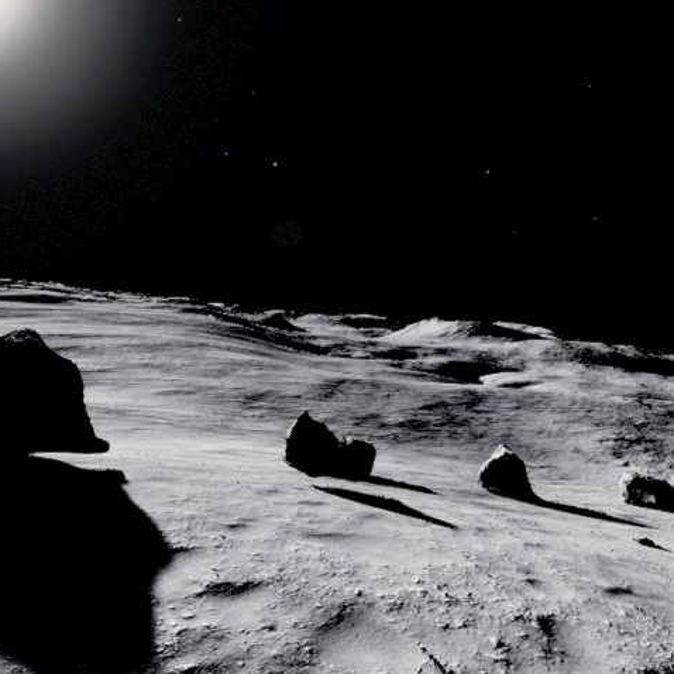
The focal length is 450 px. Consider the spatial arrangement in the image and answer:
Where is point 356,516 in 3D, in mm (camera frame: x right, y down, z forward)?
(384, 3208, 8276)

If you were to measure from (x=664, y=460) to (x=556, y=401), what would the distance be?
23845 mm

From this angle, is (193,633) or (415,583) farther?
(415,583)

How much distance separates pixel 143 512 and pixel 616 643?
6022 millimetres

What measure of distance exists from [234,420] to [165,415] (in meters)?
4.91

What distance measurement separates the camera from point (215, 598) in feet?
14.9

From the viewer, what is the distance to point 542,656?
13.8 feet

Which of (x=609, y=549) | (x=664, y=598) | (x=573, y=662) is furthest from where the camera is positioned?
(x=609, y=549)

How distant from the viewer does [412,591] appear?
5.17 meters

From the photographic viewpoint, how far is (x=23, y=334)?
377 inches

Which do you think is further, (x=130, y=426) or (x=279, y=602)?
(x=130, y=426)

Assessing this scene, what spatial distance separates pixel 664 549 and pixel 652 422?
53718 mm

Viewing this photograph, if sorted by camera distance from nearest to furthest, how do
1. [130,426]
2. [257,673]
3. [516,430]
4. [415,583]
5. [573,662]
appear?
[257,673], [573,662], [415,583], [130,426], [516,430]

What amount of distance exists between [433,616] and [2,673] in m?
3.46

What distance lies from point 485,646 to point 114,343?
86.9 meters

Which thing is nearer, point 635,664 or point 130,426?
point 635,664

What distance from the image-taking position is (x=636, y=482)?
2164 cm

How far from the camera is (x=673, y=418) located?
57771mm

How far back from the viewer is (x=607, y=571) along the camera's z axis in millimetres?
7181

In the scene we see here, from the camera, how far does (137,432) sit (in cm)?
2352

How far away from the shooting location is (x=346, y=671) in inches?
145

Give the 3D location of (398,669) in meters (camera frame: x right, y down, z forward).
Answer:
(0.51, 2.65, 3.77)

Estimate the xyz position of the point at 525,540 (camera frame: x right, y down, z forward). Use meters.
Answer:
(3.54, 3.81, 8.40)
